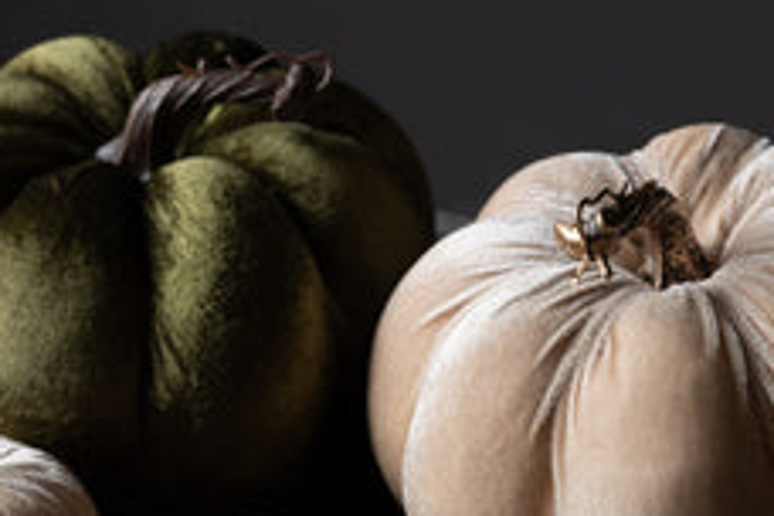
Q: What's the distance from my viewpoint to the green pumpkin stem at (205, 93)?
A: 1133 mm
